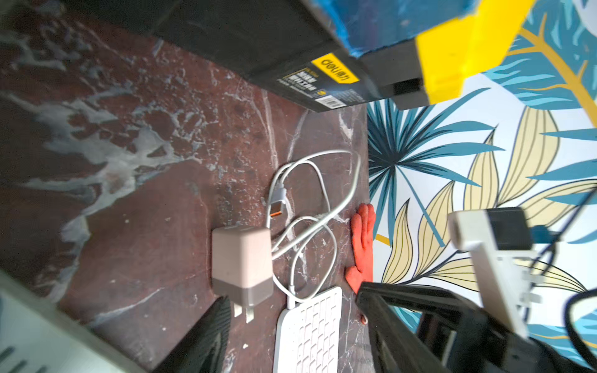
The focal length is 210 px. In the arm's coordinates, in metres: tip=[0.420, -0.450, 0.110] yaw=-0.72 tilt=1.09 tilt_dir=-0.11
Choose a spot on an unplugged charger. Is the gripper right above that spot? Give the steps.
Unplugged charger: pixel (241, 261)
Going straight down, the gripper lands at: (191, 270)
Error right in the image ≈ 0.012 m
Error up in the image ≈ 0.008 m
Image right, in the arm's axes = (cos(yaw), sin(yaw)) = (cos(-0.72), sin(-0.72)) = (0.752, -0.659)
Image up, in the arm's axes = (-sin(yaw), cos(yaw)) = (0.659, 0.752)
Move = error right × image right + error up × image up = 0.012 × (0.752, -0.659) + 0.008 × (0.659, 0.752) = (0.014, -0.002) m
Target = tip + move = (0.420, -0.450) + (0.014, -0.002) = (0.434, -0.452) m
Length of the move = √(0.014² + (-0.002)²) = 0.014 m
Lined up (within 0.02 m)? 0.014 < 0.02, so yes
